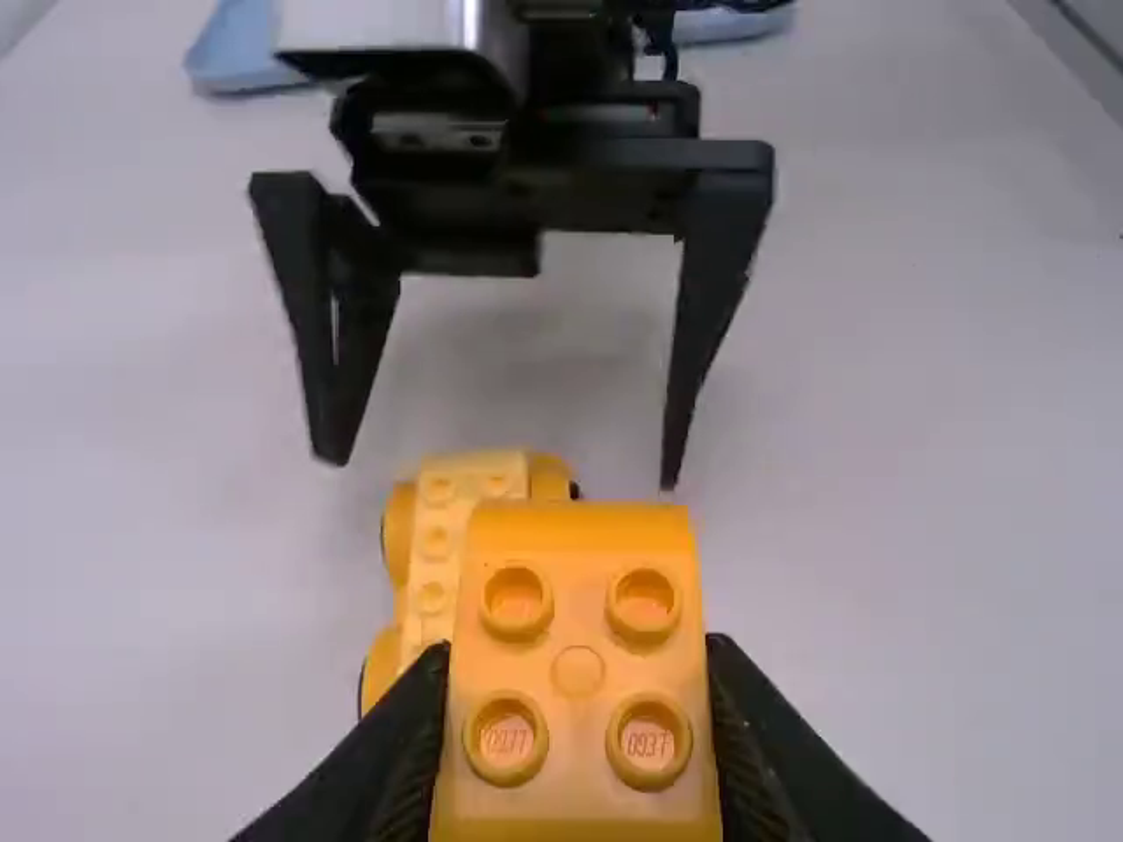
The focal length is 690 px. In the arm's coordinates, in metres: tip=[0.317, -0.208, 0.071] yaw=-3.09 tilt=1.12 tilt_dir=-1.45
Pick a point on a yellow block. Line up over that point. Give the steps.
Yellow block: pixel (579, 692)
Spot straight below the gripper: (580, 676)
Offset right in the image ≈ 0.001 m
Offset up in the image ≈ -0.004 m
Image right, in the arm's axes = (cos(yaw), sin(yaw)) = (cos(-3.09), sin(-3.09)) = (-0.999, -0.052)
Image up, in the arm's axes = (-sin(yaw), cos(yaw)) = (0.052, -0.999)
Move = offset right * image right + offset up * image up = 0.001 * (-0.999, -0.052) + (-0.004) * (0.052, -0.999) = (-0.001, 0.004) m
Goal = tip + move = (0.317, -0.208) + (-0.001, 0.004) = (0.316, -0.204) m
Distance to move = sqrt((-0.001)^2 + 0.004^2) = 0.004 m
Lined up before moving (within 0.02 m)? 0.004 < 0.02, so yes
